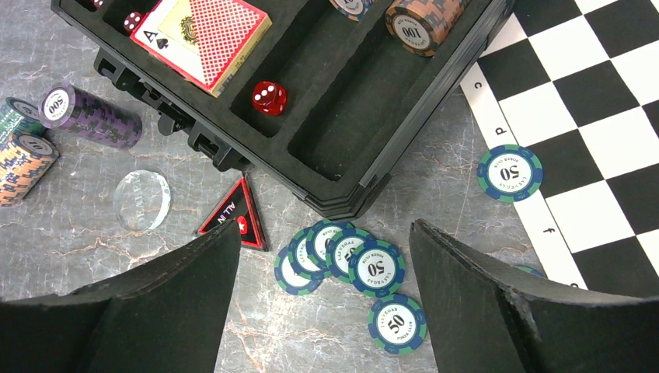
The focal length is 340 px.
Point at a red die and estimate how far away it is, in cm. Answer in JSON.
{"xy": [268, 99], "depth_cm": 22.3}
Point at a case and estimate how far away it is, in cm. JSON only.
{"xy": [367, 89], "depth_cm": 22.6}
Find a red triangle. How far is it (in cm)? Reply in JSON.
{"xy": [236, 207], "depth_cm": 27.5}
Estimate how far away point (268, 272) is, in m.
0.27
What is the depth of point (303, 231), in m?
0.26
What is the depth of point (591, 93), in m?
0.22
